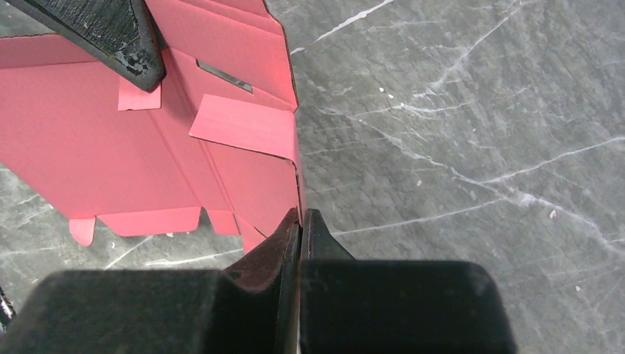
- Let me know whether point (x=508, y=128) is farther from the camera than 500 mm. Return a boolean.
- false
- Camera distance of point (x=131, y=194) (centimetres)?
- about 22.4 cm
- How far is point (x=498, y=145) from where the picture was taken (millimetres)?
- about 307 mm
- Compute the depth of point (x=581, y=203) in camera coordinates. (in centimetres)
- about 31.4 cm
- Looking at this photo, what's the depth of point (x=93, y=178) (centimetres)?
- about 21.0 cm
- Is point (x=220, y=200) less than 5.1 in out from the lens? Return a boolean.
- false
